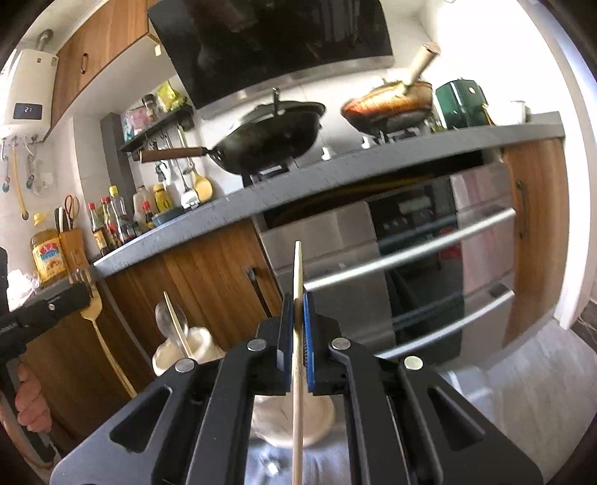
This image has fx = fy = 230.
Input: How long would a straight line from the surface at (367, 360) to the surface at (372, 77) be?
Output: roughly 112.3 cm
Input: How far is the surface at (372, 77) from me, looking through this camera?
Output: roughly 79.2 cm
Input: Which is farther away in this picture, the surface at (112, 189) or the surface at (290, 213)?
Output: the surface at (112, 189)
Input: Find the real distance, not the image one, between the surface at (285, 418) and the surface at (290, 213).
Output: roughly 34.6 cm
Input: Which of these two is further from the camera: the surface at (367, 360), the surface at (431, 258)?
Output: the surface at (431, 258)
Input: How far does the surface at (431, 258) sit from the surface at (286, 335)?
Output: roughly 43.2 cm
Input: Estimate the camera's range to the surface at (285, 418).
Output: roughly 17.5 cm
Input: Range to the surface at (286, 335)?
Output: roughly 8.7 cm
